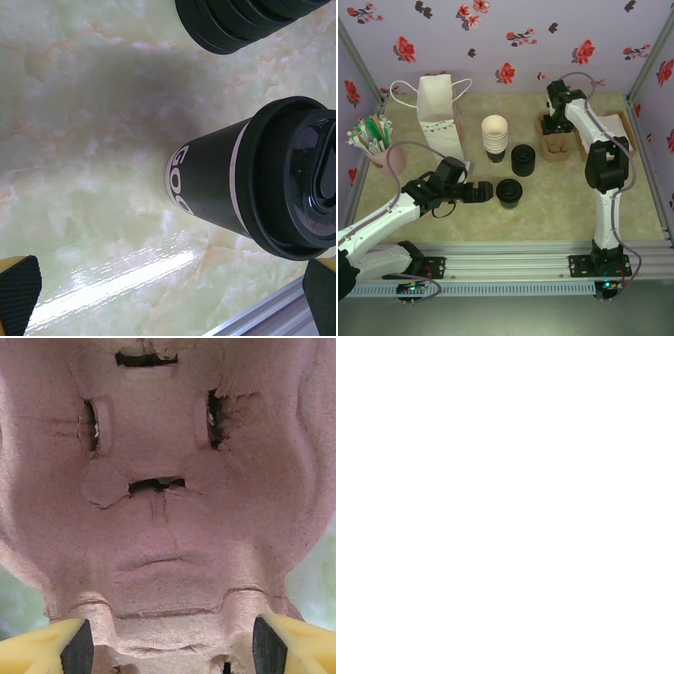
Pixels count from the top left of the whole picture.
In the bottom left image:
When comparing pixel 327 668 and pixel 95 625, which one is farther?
pixel 95 625

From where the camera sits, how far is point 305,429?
97 millimetres

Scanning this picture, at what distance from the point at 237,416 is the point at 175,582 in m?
0.061

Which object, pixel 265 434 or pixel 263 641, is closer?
pixel 263 641

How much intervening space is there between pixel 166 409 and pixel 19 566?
0.074 meters

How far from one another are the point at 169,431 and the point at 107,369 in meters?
0.032

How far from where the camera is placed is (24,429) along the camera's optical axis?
97 millimetres

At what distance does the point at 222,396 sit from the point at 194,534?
0.053m

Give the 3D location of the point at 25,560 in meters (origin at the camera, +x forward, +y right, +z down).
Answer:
(0.095, -0.039, 0.015)

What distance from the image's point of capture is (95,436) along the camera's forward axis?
130 mm

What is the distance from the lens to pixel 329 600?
0.623 ft

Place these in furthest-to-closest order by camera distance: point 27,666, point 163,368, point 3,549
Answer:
point 163,368
point 3,549
point 27,666

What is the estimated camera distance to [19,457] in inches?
3.76

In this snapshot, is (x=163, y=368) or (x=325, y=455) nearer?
(x=325, y=455)

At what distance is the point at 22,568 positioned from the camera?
9.5 cm

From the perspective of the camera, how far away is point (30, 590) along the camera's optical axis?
0.616 feet

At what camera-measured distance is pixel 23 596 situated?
0.618 feet

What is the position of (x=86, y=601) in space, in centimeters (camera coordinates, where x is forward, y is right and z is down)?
(9.7, -2.3, 2.7)

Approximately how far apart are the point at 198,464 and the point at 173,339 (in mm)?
44

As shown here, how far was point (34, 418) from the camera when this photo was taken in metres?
0.101

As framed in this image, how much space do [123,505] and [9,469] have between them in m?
0.041

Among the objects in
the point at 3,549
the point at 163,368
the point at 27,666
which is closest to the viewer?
the point at 27,666

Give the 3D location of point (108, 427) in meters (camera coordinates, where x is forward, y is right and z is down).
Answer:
(0.127, -0.022, -0.029)
